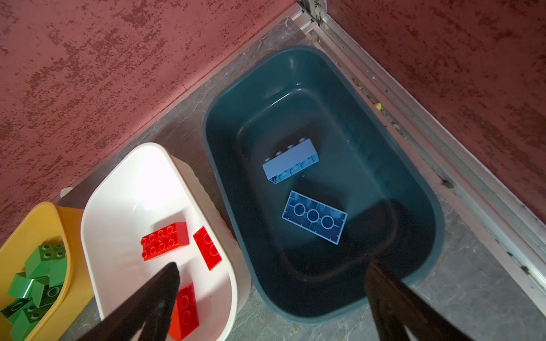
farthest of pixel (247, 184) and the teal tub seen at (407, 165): pixel (247, 184)
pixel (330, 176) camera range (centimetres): 23.2
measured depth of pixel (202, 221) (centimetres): 20.1
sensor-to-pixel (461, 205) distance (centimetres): 20.5
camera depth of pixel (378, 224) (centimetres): 20.5
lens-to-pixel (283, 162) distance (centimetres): 22.3
